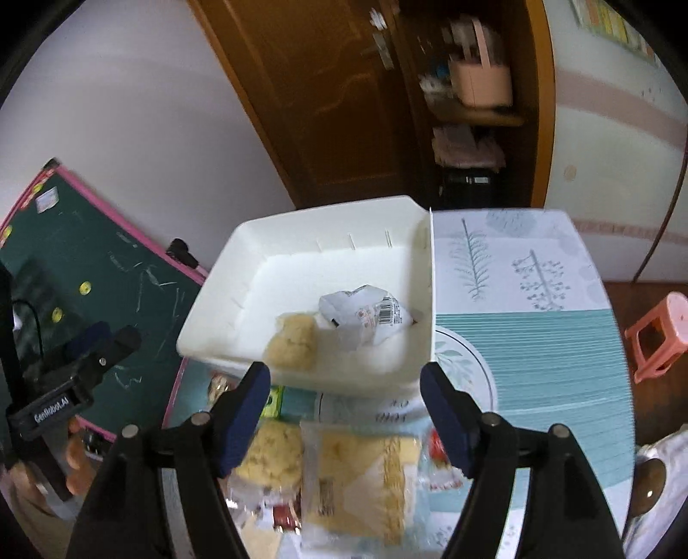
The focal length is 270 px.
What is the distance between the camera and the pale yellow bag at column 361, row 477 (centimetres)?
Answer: I'd estimate 19.2 centimetres.
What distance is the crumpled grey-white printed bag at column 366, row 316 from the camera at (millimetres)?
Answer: Approximately 271 millimetres.
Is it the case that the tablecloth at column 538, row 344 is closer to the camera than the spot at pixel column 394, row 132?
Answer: Yes
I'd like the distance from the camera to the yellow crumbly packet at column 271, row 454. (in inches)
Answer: 8.6 inches from the camera.
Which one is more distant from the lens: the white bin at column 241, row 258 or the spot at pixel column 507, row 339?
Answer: That's the white bin at column 241, row 258.
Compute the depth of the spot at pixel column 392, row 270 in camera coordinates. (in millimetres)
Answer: 367 millimetres.
